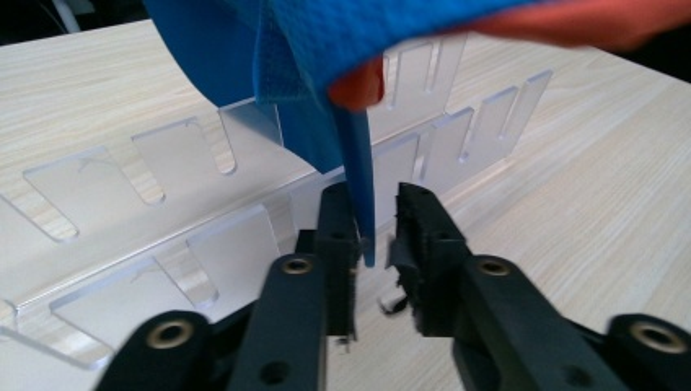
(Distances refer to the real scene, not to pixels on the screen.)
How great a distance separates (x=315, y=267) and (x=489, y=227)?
17.0 cm

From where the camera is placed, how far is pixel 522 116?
224mm

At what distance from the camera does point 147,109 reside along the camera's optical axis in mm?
276

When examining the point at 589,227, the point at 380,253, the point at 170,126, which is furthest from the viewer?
the point at 589,227

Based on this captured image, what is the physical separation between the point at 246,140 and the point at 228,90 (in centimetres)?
2.7

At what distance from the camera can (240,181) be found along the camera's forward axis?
200 millimetres

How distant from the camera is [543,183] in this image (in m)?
0.243

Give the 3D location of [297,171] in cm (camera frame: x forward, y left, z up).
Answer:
(22.4, 3.1, 1.5)

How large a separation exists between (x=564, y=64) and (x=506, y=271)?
0.395m

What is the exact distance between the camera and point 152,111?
275 millimetres

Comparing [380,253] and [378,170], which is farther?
[380,253]

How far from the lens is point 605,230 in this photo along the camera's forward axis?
216 millimetres

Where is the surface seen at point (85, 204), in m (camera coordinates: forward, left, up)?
(0.153, 0.113, -0.004)

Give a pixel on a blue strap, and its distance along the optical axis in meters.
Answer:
[359,188], 0.092 meters

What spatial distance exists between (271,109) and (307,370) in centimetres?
15.4

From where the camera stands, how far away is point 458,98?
1.019 ft

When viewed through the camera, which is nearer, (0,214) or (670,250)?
(0,214)

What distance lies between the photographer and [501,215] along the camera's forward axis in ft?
0.721
